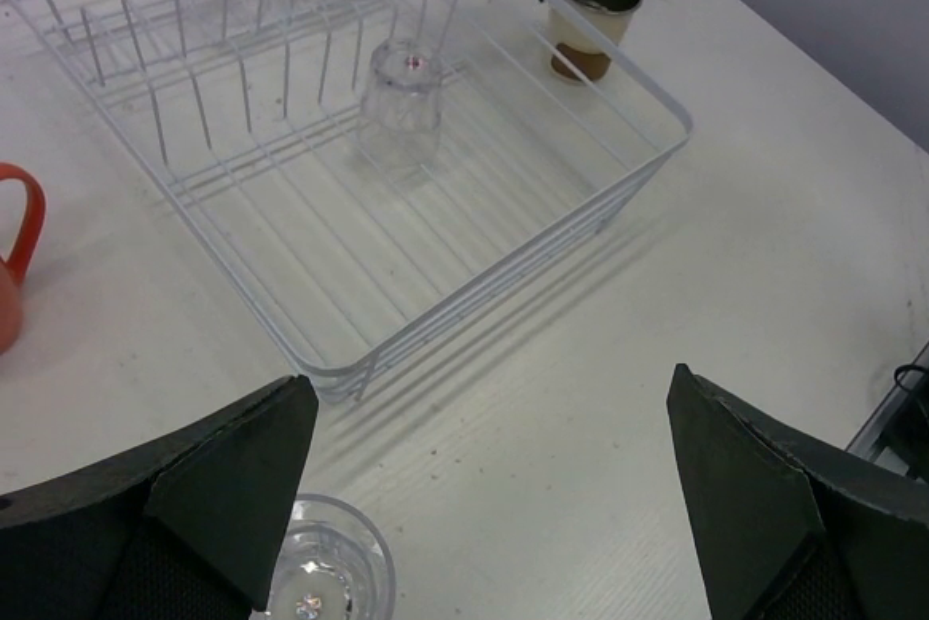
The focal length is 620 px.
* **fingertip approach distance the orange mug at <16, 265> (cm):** 18.2
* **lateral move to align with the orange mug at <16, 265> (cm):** left 28.4
